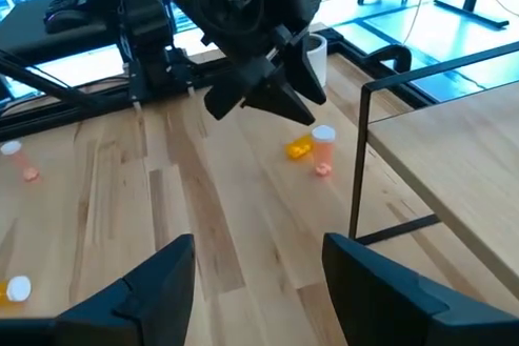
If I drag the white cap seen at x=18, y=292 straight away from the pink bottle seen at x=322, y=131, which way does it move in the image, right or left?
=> Left
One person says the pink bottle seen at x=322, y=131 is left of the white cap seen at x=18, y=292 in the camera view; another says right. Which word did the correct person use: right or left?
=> Right
